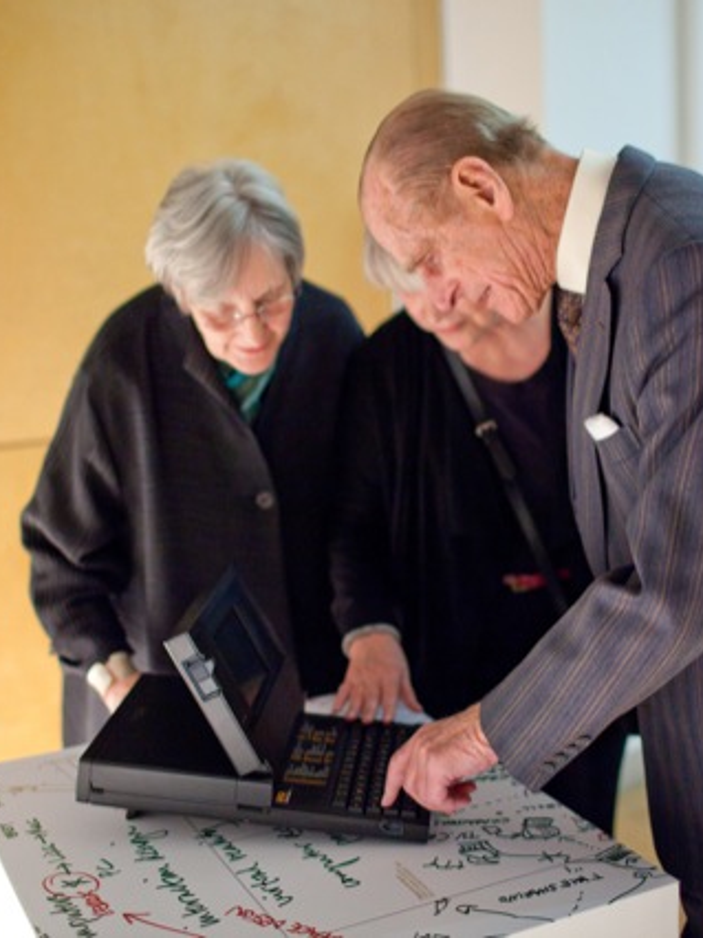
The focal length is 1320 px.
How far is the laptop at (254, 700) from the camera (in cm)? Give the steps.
Edge pixels: (96, 733), (413, 733)
Physical span ≈ 34.4 cm
Span in pixels = 413 − 96 = 317 px
Distance = focal length × physical span / span in pixels = 1320 × 34.4 / 317 = 143.2 cm
